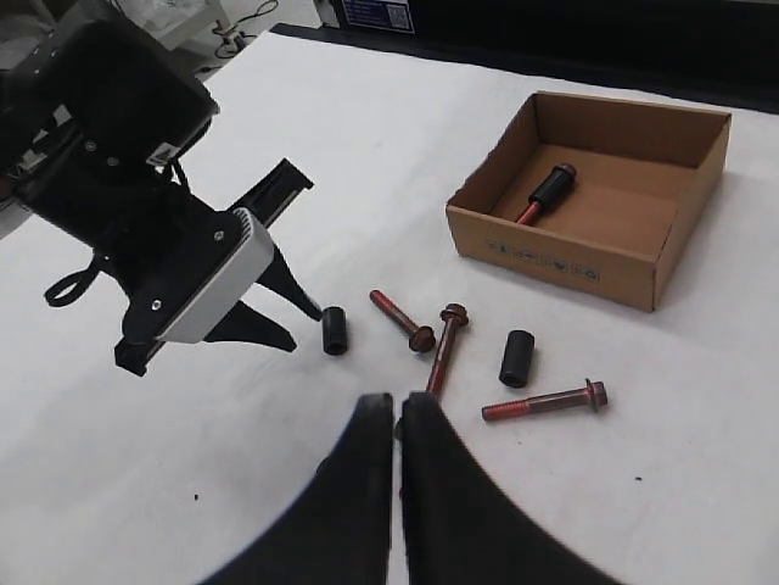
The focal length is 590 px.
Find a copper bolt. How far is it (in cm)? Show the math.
Position in the image: (590, 396)
Edge pixels: (494, 404), (605, 394)
Apparent span = sqrt((605 - 494)^2 + (404 - 394)^2) = 111 px
Physical span: about 6.5 cm
Depth = focal length * physical span / apparent span = 590 * 6.5 / 111 = 34.5 cm
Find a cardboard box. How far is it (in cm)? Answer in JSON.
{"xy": [648, 161], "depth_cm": 48.1}
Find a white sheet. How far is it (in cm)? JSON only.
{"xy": [110, 451], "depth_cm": 43.9}
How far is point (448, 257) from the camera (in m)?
0.473
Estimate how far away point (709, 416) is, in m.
0.340
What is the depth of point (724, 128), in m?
0.419
